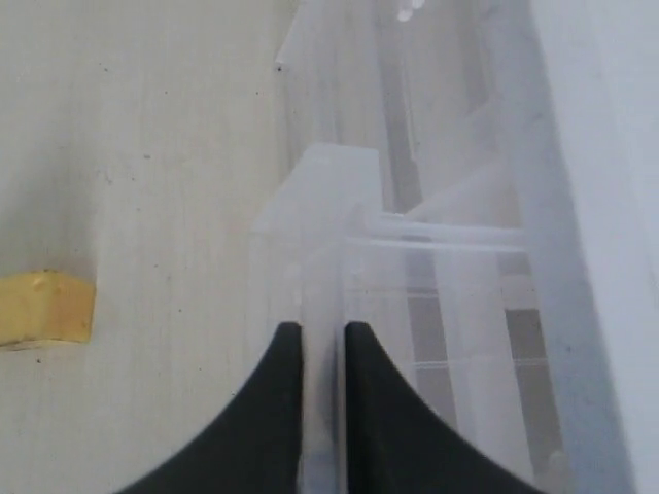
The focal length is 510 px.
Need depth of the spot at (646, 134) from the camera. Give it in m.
0.140 metres
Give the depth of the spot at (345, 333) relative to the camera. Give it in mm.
112 millimetres
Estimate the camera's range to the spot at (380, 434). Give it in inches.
2.9 inches
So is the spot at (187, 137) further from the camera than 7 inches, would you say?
Yep
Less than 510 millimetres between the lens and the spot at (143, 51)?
Yep
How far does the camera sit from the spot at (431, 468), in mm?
65 millimetres
